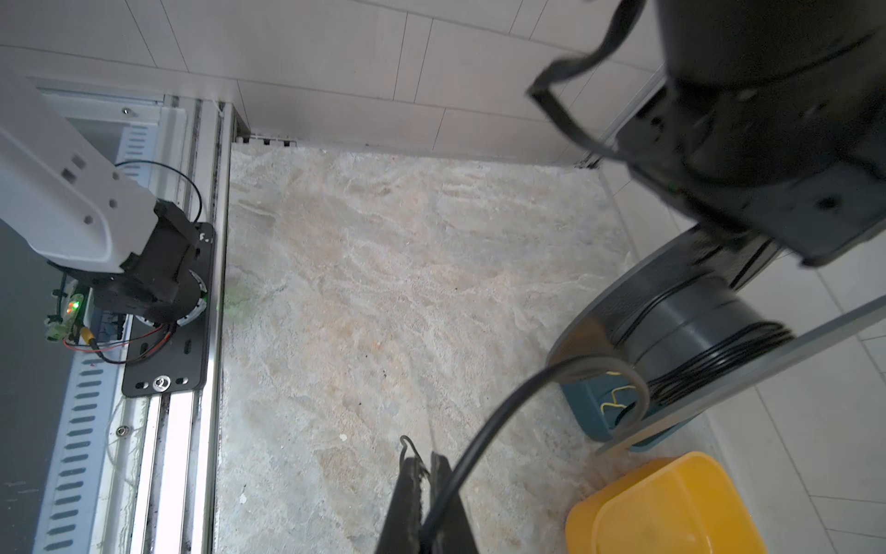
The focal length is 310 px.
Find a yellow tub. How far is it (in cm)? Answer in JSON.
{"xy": [672, 508], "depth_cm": 44.2}
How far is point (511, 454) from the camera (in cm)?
41.4
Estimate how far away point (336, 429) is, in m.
0.37
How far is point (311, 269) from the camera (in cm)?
43.3
